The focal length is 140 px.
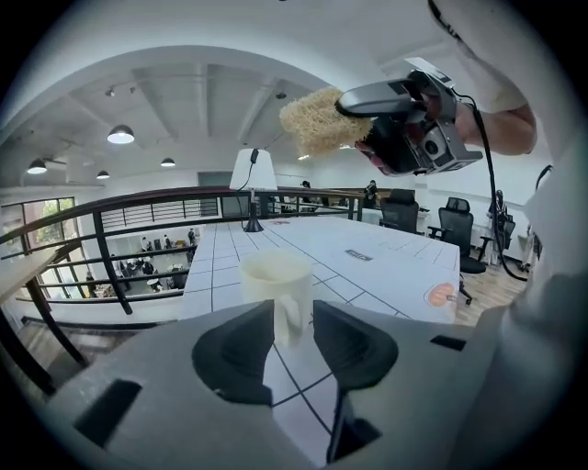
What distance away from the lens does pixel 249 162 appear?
0.510 meters

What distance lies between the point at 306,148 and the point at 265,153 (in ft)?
1.678

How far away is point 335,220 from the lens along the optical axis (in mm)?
1035

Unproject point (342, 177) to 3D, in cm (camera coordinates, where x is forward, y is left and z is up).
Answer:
(544.5, -205.1, 236.6)

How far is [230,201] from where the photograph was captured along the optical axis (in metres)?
5.577

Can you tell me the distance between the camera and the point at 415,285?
23.7 cm

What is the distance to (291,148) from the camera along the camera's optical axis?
556.5cm

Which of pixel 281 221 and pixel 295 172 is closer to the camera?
pixel 281 221

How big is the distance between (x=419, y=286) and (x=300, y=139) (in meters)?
0.355

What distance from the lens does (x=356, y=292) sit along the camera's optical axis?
235 mm

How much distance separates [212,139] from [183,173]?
5.655 feet

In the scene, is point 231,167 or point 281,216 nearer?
point 281,216

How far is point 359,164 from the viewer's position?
15.420ft

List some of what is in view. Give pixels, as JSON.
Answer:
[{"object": "cup", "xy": [277, 280]}]

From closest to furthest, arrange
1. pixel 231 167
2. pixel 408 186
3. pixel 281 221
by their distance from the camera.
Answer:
pixel 281 221, pixel 408 186, pixel 231 167

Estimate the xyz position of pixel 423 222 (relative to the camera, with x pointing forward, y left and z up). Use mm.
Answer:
(2366, -2810, 239)

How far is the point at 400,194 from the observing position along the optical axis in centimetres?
136.4

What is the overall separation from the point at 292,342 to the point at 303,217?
104.9cm
